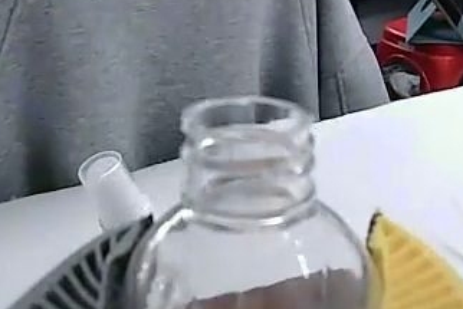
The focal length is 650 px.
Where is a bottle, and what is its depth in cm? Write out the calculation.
Position in the image: (252, 289)
Opposite edges: (130, 268), (373, 268)
Size in the image = 373 − 130 = 243 px
Real size ≈ 3.8 cm
Depth = focal length × real size / size in the image = 650 × 3.8 / 243 = 10.2 cm
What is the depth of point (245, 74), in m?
0.589
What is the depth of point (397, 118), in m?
0.552
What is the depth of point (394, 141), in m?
0.518
